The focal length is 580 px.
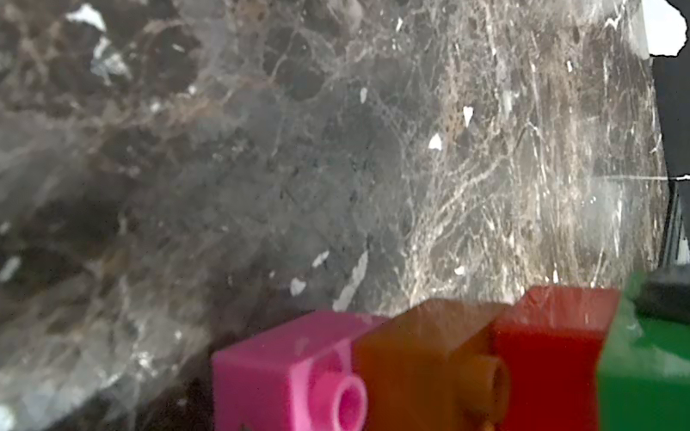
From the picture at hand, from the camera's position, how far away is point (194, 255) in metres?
0.104

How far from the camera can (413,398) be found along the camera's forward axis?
100 mm

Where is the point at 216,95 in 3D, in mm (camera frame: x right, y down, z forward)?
(-24, -21, 107)

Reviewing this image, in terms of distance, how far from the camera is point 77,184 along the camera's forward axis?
0.284 ft

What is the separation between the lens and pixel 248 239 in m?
0.114

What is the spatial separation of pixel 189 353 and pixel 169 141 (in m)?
0.034

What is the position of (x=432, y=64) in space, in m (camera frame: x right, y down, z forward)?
(0.028, -0.046, 0.180)

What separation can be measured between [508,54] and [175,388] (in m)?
0.191

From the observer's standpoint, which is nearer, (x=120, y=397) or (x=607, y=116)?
(x=120, y=397)

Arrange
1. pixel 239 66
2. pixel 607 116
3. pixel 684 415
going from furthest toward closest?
pixel 607 116 > pixel 239 66 > pixel 684 415

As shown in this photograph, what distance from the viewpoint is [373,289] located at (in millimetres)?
150

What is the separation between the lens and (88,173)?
0.088 metres

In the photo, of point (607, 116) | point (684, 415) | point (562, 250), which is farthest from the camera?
point (607, 116)

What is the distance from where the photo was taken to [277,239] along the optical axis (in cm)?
12.1

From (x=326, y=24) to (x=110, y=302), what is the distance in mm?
77

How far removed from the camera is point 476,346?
10.3 centimetres

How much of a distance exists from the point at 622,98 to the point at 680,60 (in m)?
0.251

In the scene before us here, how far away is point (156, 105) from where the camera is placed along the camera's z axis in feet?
0.318

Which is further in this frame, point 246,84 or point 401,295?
point 401,295

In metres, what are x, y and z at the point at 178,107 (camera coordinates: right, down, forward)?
(-0.029, -0.018, 0.101)

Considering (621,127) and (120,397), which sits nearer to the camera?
(120,397)

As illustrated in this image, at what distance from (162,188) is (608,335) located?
77 mm

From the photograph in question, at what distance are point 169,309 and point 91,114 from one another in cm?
3.3
